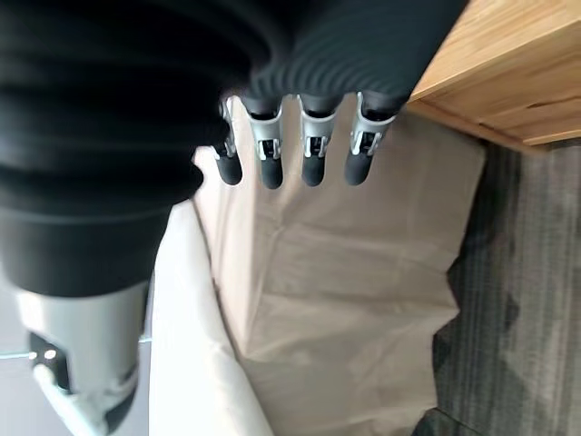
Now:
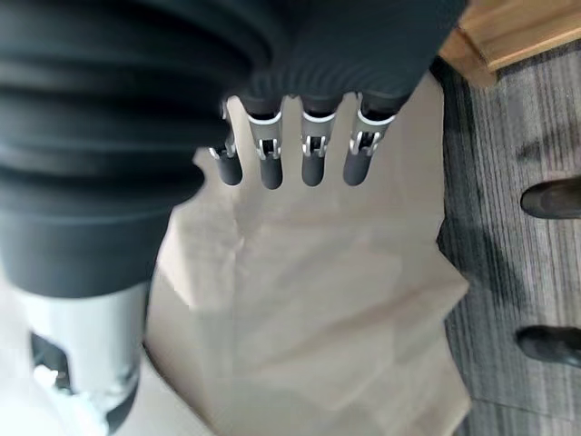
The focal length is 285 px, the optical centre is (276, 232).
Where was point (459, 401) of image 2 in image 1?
[425, 397]
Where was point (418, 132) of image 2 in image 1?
[444, 184]
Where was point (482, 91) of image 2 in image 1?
[532, 158]
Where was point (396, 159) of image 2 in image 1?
[413, 201]
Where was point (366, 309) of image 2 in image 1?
[356, 294]
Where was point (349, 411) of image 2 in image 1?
[325, 350]
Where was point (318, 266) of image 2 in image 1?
[326, 256]
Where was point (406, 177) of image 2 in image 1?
[420, 216]
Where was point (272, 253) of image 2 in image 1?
[298, 240]
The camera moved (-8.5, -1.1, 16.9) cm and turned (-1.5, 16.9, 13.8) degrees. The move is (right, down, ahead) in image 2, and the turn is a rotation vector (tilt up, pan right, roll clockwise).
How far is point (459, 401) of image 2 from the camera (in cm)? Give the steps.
Match in image 1: (425, 397)
Lens distortion: small
Without the rotation = (425, 397) rotated by (1.5, -16.9, -13.8) degrees = (358, 344)
Shift in x = 358 - 459 = -101 px
Pixels from centre = 358 - 276 = 82 px
Depth = (focal length * move right - pixels from centre * move ahead) / shift = (285 * (-8.5) - 82 * 16.9) / (-101) = (-2422.5 - 1385.8) / (-101) = -3808.3 / (-101) = 37.7 cm
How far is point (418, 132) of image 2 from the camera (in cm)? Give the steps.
Match in image 1: (444, 184)
Lens distortion: small
Without the rotation = (444, 184) rotated by (1.5, -16.9, -13.8) degrees = (332, 157)
Shift in x = 332 - 418 = -86 px
Pixels from centre = 332 - 276 = 56 px
Depth = (focal length * move right - pixels from centre * move ahead) / shift = (285 * (-8.5) - 56 * 16.9) / (-86) = (-2422.5 - 946.4) / (-86) = -3368.9 / (-86) = 39.2 cm
